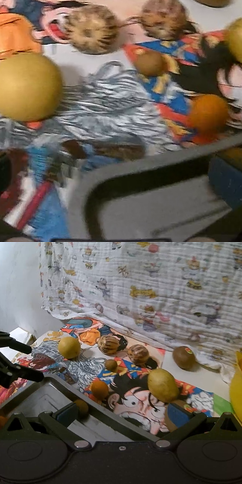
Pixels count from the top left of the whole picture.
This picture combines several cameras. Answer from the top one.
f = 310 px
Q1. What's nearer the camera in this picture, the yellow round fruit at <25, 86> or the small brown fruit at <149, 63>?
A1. yellow round fruit

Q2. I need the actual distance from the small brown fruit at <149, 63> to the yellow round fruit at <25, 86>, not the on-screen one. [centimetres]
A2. 12.4

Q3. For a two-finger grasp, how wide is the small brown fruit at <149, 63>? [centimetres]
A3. 3.0

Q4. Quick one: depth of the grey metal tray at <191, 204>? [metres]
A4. 0.207

